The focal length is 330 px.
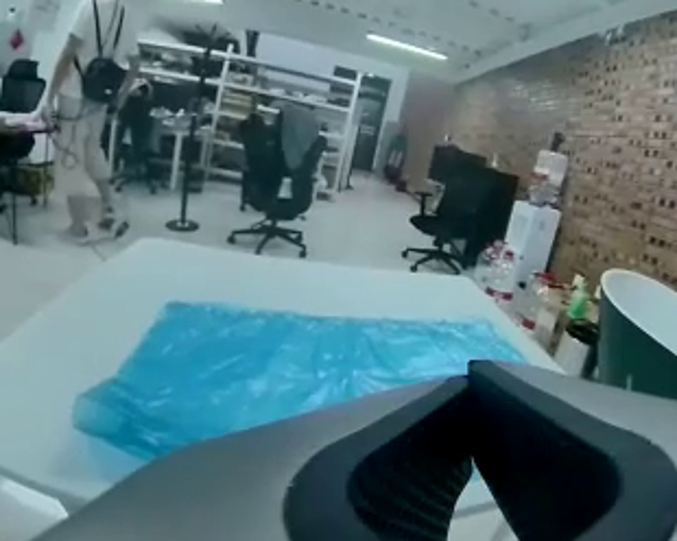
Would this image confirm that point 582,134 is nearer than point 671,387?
No

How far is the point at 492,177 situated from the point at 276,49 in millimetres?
4259

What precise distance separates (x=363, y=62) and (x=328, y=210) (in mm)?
2599

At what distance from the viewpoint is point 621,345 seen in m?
1.00

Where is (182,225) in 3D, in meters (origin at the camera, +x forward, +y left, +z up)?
(2.939, 1.365, 0.342)

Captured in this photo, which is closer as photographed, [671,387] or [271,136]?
[671,387]

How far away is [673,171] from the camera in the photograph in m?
1.13

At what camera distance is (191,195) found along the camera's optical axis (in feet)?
12.74

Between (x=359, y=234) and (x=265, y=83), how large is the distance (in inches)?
111.98

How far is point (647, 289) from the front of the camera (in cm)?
120.0

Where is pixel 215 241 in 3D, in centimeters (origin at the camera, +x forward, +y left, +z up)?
(282.0, 101.6, 21.7)

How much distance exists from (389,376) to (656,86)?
2.29 metres

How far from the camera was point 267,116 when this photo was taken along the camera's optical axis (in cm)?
427.9

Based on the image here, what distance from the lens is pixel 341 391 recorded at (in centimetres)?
43.4

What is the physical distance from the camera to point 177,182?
420.7cm

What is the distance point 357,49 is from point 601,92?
3787 mm

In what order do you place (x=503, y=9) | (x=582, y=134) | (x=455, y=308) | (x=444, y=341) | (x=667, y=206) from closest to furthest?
(x=444, y=341)
(x=455, y=308)
(x=667, y=206)
(x=582, y=134)
(x=503, y=9)

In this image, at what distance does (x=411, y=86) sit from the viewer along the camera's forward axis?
4.72 m

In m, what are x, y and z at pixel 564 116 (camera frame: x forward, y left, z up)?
(2.076, -1.827, 1.256)

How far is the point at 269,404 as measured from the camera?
40.4 centimetres

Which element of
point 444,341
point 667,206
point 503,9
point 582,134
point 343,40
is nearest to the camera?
point 444,341

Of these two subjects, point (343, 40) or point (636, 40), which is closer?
point (636, 40)

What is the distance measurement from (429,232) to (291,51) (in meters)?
4.09
